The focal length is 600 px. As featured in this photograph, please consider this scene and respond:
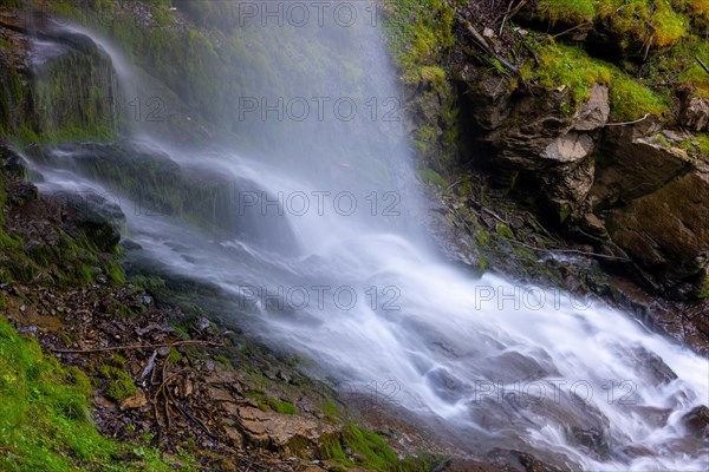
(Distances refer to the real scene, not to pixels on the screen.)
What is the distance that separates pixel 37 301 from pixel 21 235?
0.87m

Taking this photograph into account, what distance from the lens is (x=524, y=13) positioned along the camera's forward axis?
40.1 ft

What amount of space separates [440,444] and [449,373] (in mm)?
1629

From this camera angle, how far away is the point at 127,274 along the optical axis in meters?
6.01

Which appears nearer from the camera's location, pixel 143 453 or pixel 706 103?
pixel 143 453

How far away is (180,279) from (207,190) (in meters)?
2.25

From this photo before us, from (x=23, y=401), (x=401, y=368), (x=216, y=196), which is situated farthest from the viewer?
(x=216, y=196)

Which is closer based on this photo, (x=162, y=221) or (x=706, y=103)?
(x=162, y=221)

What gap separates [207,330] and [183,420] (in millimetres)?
1374

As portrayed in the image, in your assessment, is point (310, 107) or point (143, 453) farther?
point (310, 107)

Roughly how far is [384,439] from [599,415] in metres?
3.61

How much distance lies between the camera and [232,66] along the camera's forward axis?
10242mm

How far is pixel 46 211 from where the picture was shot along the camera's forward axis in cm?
580

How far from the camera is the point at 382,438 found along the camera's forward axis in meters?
5.46

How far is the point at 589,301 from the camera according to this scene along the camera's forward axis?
11.4 metres

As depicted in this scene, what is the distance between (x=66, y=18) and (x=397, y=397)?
6.92 m

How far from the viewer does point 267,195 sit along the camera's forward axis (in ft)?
31.1

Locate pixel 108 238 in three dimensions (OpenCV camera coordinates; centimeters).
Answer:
(-250, 3, 612)

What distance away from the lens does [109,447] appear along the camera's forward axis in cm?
353

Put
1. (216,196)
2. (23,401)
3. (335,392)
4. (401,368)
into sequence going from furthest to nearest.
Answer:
(216,196), (401,368), (335,392), (23,401)

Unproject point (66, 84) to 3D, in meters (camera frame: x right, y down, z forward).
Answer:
(-3.62, -1.91, 7.60)

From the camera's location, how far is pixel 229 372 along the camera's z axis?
5.05 metres

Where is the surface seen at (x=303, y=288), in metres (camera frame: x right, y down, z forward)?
(-0.70, 0.72, 8.21)
